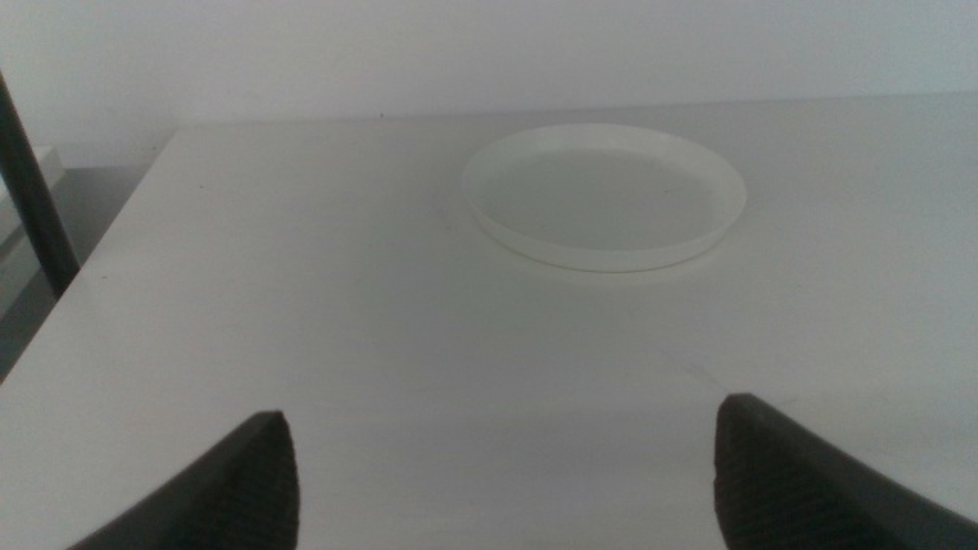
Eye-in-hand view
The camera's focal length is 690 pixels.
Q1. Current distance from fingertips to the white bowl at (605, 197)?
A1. I'd put it at 14.8 inches.

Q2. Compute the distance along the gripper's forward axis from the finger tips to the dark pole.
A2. It's 10.7 inches.

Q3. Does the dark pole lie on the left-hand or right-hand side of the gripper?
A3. Left, as far as I can tell.

